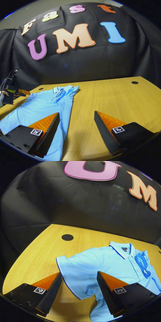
Query: Camera-wise, the table seen at (122, 98) or pixel (97, 122), which is closer?
Result: pixel (97, 122)
Query: The marker seen at (118, 129) and pixel (103, 75): which of them is farther from the lens?
Result: pixel (103, 75)
Query: Please tell me the depth of pixel (91, 41) as seen from the camera. (Unit: millimetres)
Result: 509
Query: how far away is pixel (102, 122) from the camera in this shot
(Unit: millimetres)
Result: 91
Query: Give me the range from the camera to pixel (29, 60). (Unit: millimetres)
Result: 652
Query: Say the depth of pixel (79, 61). (Unit: millimetres)
Result: 595
Query: How far from the camera would you say pixel (94, 110) is in millimetres?
Result: 262
